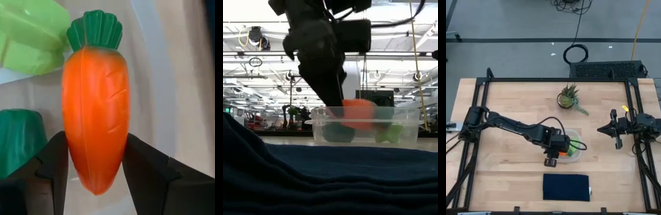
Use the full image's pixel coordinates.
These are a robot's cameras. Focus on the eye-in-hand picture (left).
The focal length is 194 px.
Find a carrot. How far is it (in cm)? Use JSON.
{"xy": [95, 119], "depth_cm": 9.2}
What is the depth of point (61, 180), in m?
0.078
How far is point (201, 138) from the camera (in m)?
0.154
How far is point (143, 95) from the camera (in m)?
0.154
